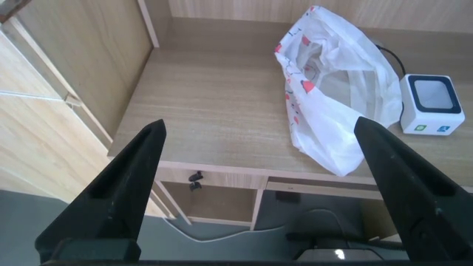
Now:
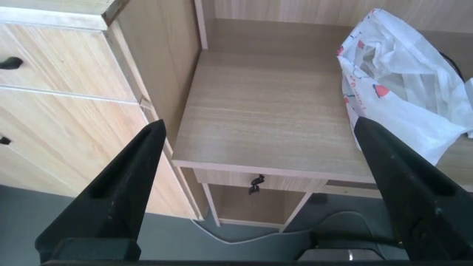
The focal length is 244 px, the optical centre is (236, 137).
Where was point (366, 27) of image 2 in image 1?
[311, 24]
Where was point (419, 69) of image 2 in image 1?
[361, 65]
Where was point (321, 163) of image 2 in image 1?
[254, 159]
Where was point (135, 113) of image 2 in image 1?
[64, 110]
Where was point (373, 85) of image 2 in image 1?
[301, 81]
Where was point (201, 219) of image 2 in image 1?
[172, 217]
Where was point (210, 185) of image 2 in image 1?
[162, 182]
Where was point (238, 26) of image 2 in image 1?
[193, 24]
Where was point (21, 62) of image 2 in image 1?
out of view
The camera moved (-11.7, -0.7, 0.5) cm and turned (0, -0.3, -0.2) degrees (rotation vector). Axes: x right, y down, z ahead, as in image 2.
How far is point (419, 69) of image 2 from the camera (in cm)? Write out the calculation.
Same point in image 1: (361, 65)
Lens distortion: small
Corrected for the turn = (361, 65) rotated by (0, 0.3, 0.2) degrees = (363, 65)
Parallax in x = 363 - 419 = -56 px
Pixels from centre = 363 - 236 = 127 px
Depth = (focal length * move right - pixels from centre * move ahead) / parallax = (244 * (-11.7) - 127 * 0.5) / (-56) = (-2854.8 - 63.5) / (-56) = -2918.3 / (-56) = 52.1 cm
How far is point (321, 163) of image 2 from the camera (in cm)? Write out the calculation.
Same point in image 1: (254, 159)
Lens distortion: small
Corrected for the turn = (254, 159) rotated by (0, 0.3, 0.2) degrees = (255, 159)
Parallax in x = 255 - 321 = -66 px
Pixels from centre = 255 - 236 = 19 px
Depth = (focal length * move right - pixels from centre * move ahead) / parallax = (244 * (-11.7) - 19 * 0.5) / (-66) = (-2854.8 - 9.5) / (-66) = -2864.3 / (-66) = 43.4 cm
